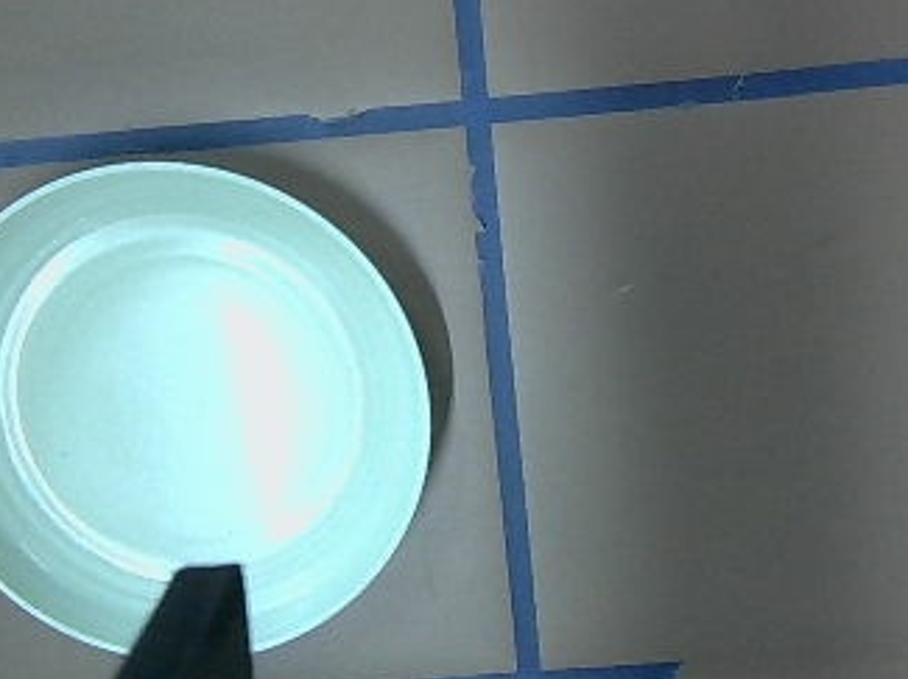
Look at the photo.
Prompt: How far are the fingers' ends from the plate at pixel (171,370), in cm?
Response: 38.5 centimeters

